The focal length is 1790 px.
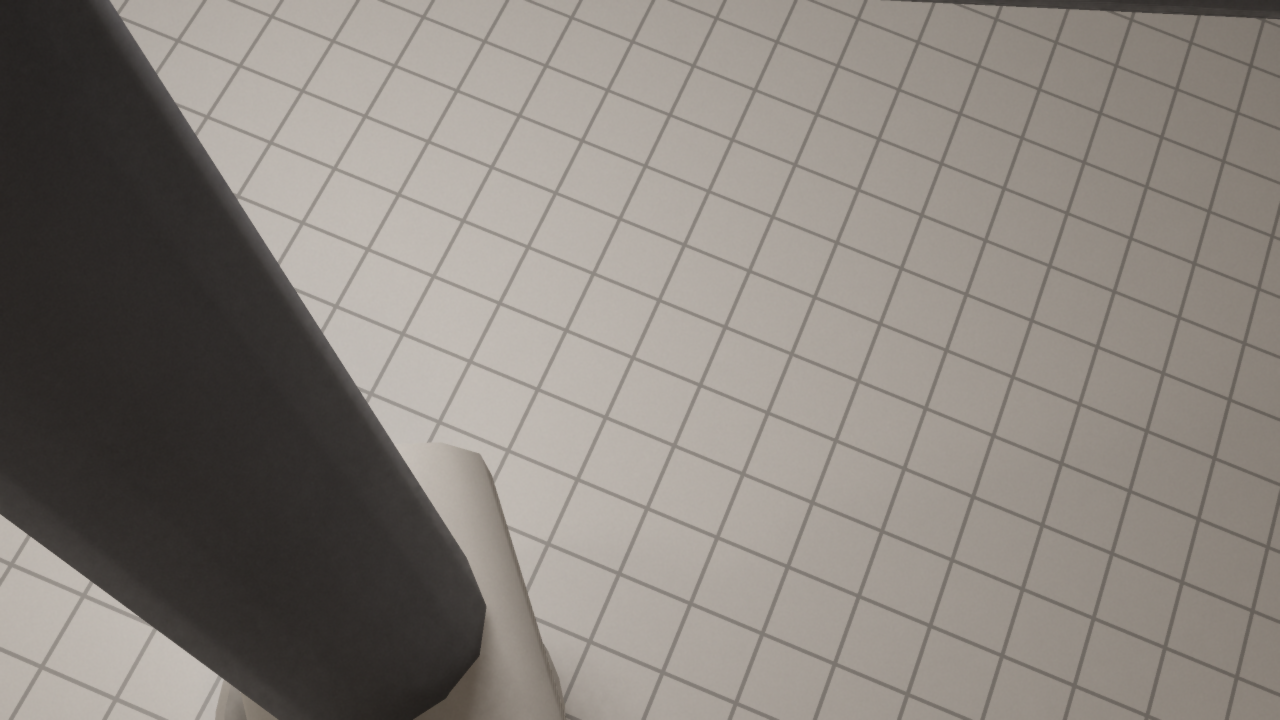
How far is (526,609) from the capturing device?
626mm

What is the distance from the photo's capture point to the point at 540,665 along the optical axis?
61.5cm

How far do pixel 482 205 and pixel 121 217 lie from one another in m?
0.570

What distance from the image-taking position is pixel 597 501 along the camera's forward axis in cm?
80.4

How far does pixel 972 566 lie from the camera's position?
0.811m

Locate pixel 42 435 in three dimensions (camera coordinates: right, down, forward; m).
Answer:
(-0.109, 0.014, 0.327)

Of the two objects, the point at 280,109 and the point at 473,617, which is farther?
the point at 280,109

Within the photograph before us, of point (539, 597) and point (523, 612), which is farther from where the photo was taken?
point (539, 597)

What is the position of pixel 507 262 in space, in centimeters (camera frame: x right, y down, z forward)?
(-6.3, -4.7, 85.5)

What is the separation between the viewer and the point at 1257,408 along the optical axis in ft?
2.843

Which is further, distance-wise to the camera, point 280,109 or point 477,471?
point 280,109

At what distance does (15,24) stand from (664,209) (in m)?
0.631

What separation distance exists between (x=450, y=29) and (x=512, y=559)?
37.0 cm

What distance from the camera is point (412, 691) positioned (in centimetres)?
55.4

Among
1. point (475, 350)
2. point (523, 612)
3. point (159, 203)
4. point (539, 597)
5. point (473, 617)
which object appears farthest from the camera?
point (475, 350)

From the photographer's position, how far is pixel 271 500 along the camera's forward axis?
1.306ft

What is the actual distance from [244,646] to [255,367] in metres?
0.125

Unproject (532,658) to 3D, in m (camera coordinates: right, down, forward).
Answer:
(-0.037, 0.102, 0.613)

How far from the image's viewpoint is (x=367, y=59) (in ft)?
2.948

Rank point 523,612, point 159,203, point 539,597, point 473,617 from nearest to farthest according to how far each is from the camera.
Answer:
point 159,203 < point 473,617 < point 523,612 < point 539,597

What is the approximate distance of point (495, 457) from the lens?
808 mm

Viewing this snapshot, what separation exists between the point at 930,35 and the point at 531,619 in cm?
45.5

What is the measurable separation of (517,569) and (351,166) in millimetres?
299
